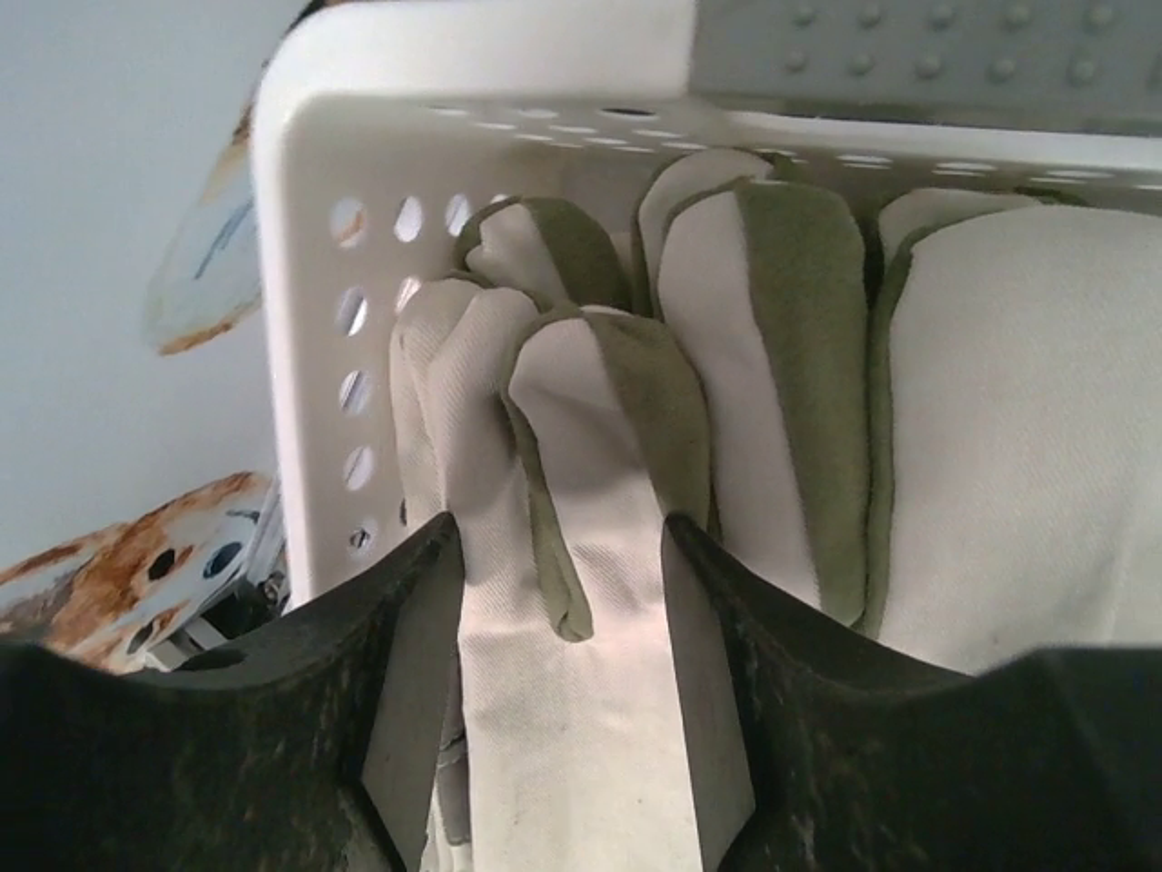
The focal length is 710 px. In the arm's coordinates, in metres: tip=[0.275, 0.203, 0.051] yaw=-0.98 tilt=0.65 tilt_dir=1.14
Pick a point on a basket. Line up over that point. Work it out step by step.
Basket: at (405, 113)
Spot straight below the gripper: (563, 531)
Gap right in the image ≈ -0.016 m
Gap up in the image ≈ 0.078 m
Image right, in the arm's axes = (cos(yaw), sin(yaw)) = (cos(-0.98), sin(-0.98)) = (0.557, -0.830)
Image up, in the arm's axes = (-sin(yaw), cos(yaw)) = (0.830, 0.557)
Move = gap right · image right + gap up · image up = -0.016 · (0.557, -0.830) + 0.078 · (0.830, 0.557) = (0.056, 0.057) m
Target = tip + move = (0.275, 0.203) + (0.056, 0.057) = (0.331, 0.260) m
Length of the move = √(0.056² + 0.057²) = 0.080 m
Lined up before the move (within 0.02 m)? 0.080 ≥ 0.02, so no
